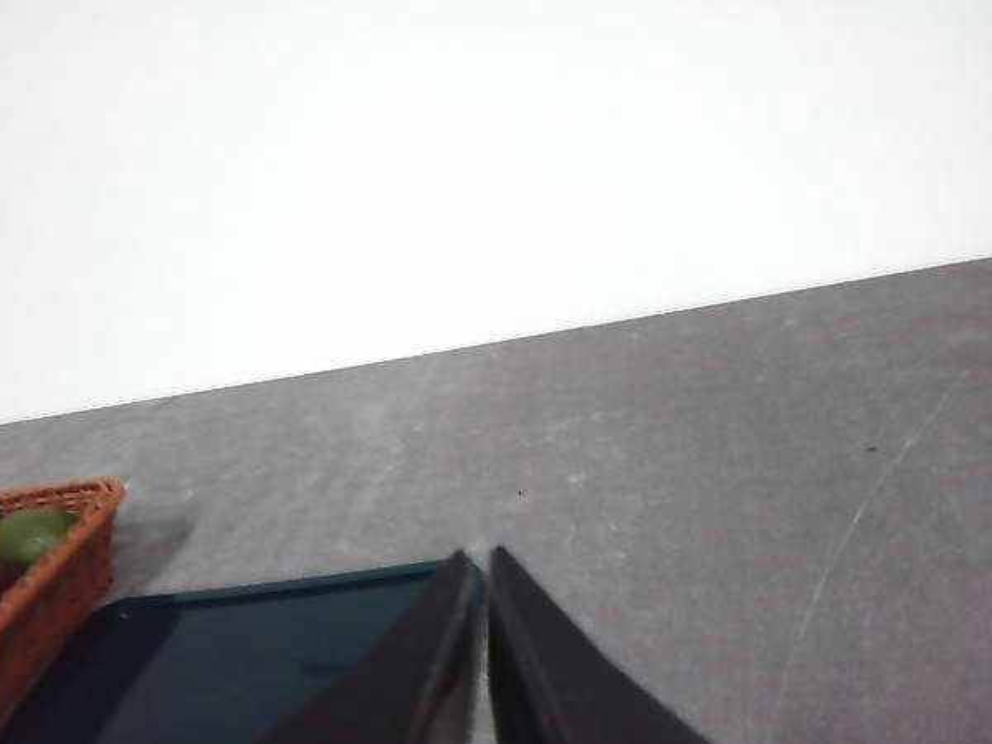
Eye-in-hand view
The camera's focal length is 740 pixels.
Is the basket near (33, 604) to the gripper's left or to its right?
Left
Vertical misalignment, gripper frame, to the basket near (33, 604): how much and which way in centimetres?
Down 20.5cm
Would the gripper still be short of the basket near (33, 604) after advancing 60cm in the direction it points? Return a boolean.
False
